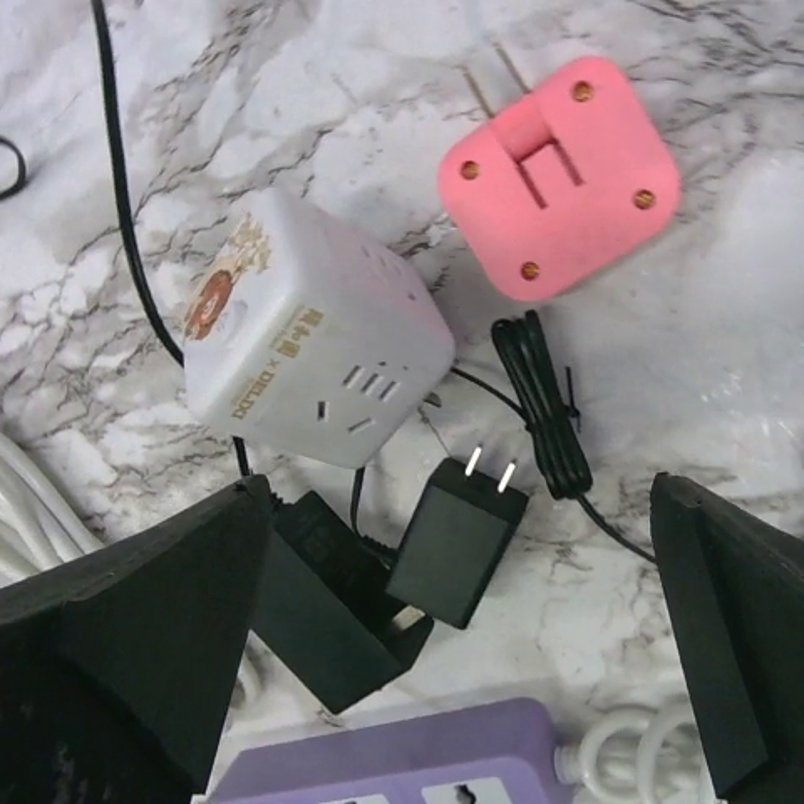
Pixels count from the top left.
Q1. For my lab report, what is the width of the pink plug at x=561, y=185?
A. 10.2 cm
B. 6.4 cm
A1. B

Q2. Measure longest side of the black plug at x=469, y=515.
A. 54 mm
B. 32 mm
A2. A

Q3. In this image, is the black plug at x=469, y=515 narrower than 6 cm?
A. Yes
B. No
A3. A

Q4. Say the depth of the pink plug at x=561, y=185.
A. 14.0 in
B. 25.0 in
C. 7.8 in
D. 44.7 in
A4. C

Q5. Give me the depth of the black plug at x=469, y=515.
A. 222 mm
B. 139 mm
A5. A

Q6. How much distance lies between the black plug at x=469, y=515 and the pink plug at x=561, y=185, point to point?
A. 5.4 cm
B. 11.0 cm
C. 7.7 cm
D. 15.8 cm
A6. B

